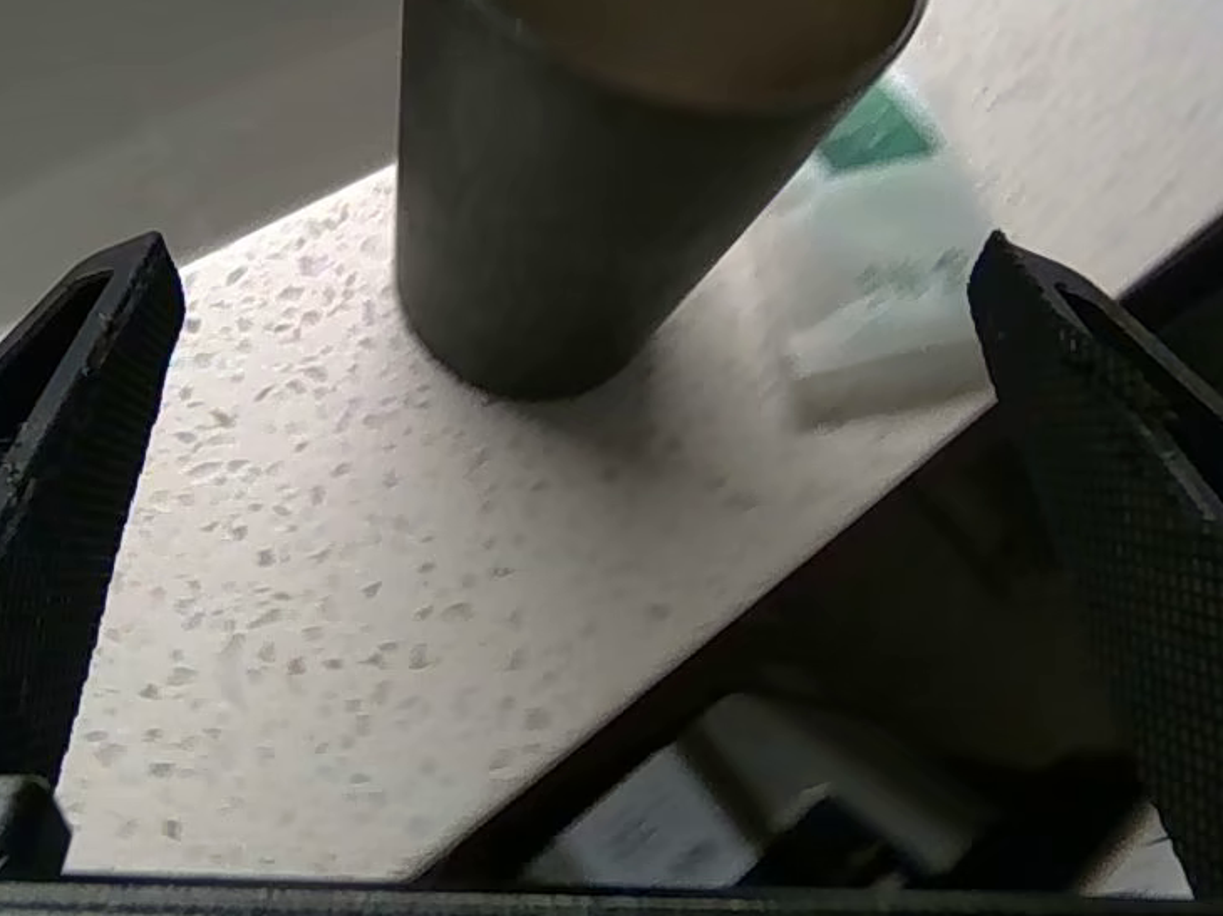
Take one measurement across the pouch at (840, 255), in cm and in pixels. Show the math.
Actual size ~ 5.7 cm
Edge pixels: (757, 271), (994, 227)
Size in the image = sqrt((994 - 757)**2 + (271 - 227)**2) = 241 px
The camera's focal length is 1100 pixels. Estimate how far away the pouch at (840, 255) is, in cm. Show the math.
Distance = focal length * actual size / size in the image = 1100 * 5.7 / 241 = 26.0 cm
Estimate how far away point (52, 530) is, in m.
0.089
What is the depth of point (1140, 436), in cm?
9.3
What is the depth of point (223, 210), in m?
0.409
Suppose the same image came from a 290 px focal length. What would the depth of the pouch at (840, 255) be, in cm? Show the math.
Distance = focal length * actual size / size in the image = 290 * 5.7 / 241 = 6.9 cm
